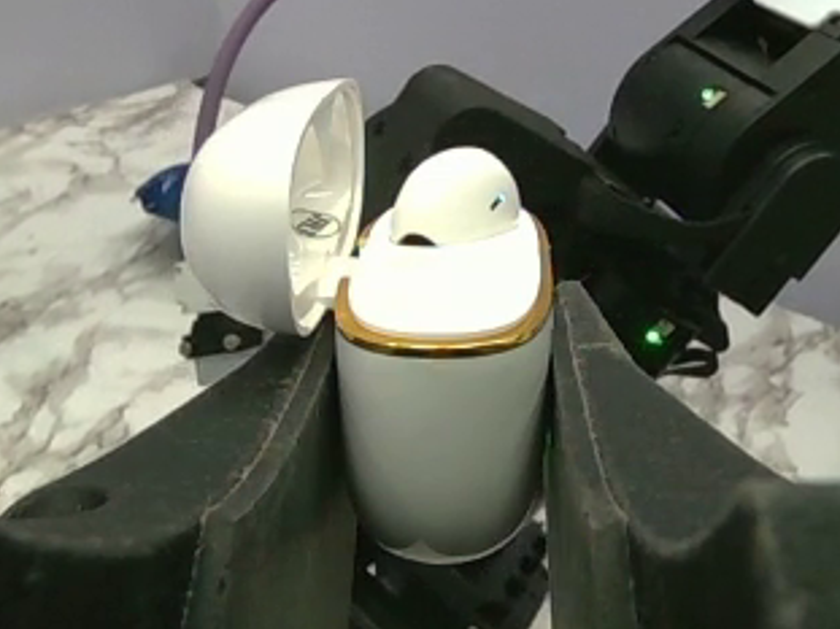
In this photo, of the white earbud at x=460, y=193 and the charging case at x=444, y=336, the more distant one is the white earbud.
The white earbud at x=460, y=193 measures 1.5 cm across.
